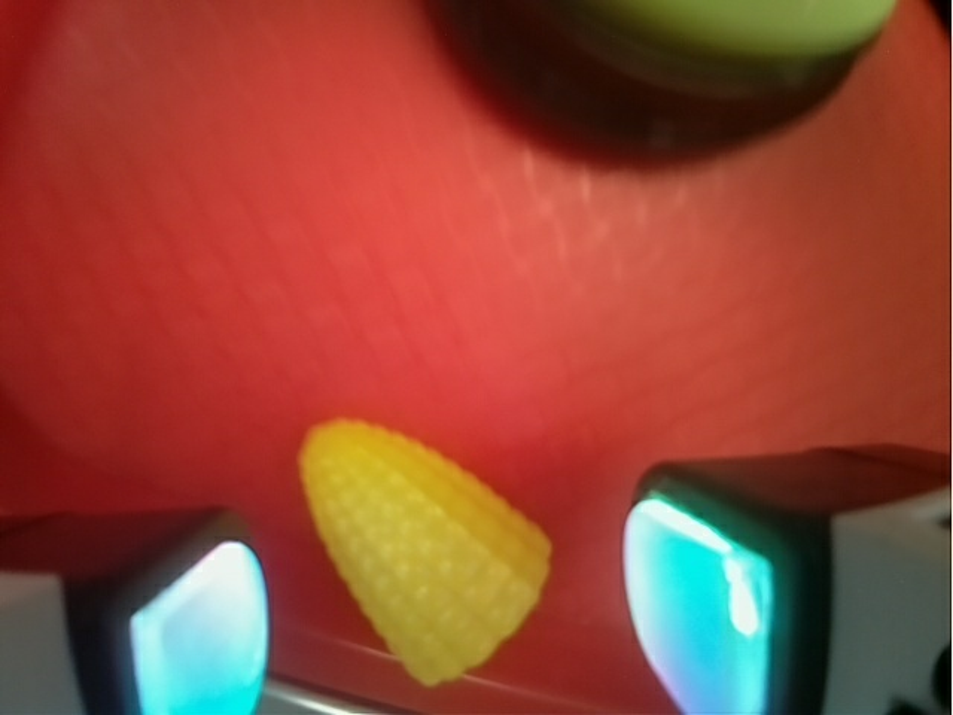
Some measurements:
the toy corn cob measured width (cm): 2.6
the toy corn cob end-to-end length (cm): 4.3
